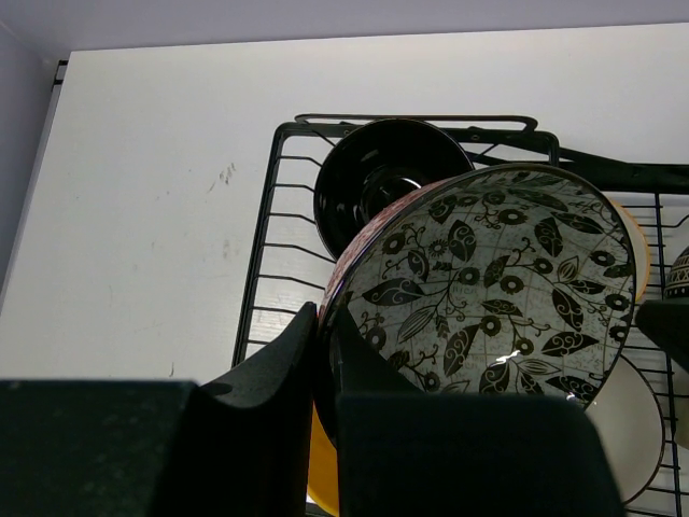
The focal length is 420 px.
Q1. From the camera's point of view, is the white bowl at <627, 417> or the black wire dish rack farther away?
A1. the black wire dish rack

